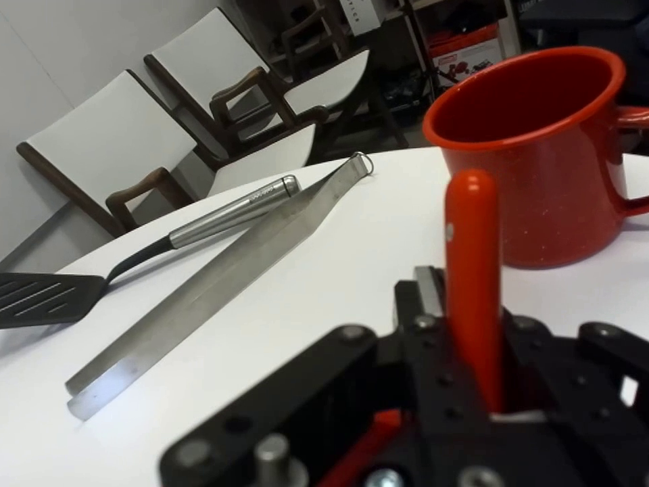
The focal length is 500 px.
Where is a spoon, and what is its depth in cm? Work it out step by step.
Location: (472, 270)
Opposite edges: (446, 292), (500, 291)
Span in the image = sqrt((500 - 446)^2 + (292 - 291)^2) = 54 px
Real span ≈ 1.3 cm
Depth = focal length * real span / span in the image = 500 * 1.3 / 54 = 12.0 cm
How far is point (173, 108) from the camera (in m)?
1.880
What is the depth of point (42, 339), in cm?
44.8
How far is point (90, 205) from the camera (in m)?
1.395
